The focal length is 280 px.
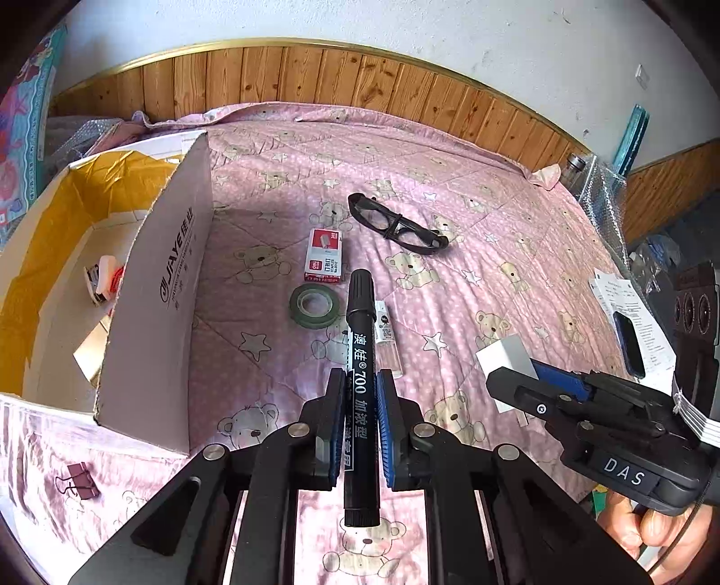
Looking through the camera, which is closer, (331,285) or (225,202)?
(331,285)

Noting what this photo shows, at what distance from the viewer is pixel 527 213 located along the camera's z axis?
543 mm

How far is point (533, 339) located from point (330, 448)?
33.0 centimetres

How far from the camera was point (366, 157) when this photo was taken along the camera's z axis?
0.503 metres

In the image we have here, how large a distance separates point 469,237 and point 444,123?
1.452 feet

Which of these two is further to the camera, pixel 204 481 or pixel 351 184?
pixel 351 184

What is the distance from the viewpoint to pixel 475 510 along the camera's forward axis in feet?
0.153

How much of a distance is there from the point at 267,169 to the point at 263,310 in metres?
0.286

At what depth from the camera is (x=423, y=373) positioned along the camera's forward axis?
0.251 m

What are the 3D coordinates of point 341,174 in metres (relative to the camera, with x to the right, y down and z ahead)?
(-0.032, -0.224, 0.435)

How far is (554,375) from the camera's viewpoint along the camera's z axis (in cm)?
14.2

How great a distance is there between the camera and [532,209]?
0.566 m

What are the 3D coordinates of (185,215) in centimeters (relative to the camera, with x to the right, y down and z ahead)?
(-15.4, -7.9, 20.0)

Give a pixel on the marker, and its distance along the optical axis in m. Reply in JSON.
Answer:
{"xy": [360, 360], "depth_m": 0.124}

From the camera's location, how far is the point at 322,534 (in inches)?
5.85

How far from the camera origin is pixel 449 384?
0.246 meters

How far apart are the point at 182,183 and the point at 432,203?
384mm

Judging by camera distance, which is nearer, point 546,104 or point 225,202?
point 225,202
